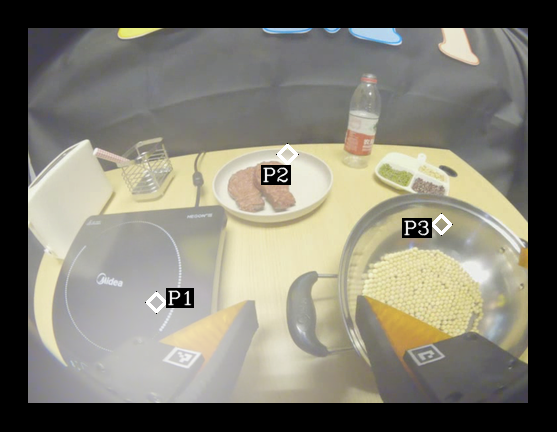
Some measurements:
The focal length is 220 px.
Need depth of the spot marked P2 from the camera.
44.8 cm
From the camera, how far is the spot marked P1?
17.3 cm
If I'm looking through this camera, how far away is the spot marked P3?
23.3 cm
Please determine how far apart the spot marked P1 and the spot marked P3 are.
36.8 cm
